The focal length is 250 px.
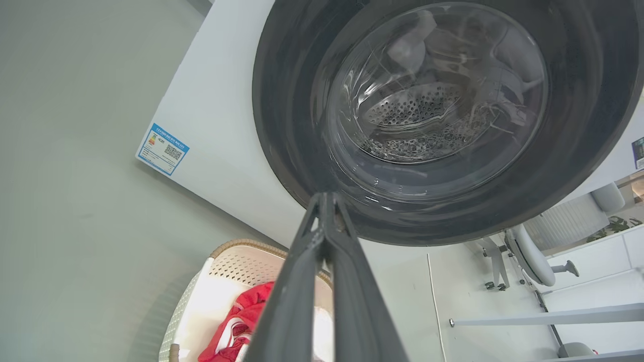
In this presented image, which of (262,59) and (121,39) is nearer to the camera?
(262,59)

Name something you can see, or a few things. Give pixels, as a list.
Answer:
- laundry basket (236,264)

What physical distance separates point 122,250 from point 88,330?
0.409 feet

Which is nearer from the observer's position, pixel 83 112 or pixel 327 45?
pixel 327 45

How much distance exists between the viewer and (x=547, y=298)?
2651 mm

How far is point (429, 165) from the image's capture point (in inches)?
17.92

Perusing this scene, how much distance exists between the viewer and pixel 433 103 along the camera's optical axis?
15.42 inches

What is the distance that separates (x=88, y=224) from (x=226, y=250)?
0.23 meters

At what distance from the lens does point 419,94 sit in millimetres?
383

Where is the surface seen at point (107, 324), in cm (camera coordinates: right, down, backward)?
(-32.1, 19.6, -34.6)

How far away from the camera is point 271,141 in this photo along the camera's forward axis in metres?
0.42

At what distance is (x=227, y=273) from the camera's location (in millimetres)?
472

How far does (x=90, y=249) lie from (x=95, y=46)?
44.7 centimetres

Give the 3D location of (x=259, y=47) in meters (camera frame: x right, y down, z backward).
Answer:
(-0.084, -0.192, -0.319)

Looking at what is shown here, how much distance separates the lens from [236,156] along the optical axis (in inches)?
18.21

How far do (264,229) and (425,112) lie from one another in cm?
44.5

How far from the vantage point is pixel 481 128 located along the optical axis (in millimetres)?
395
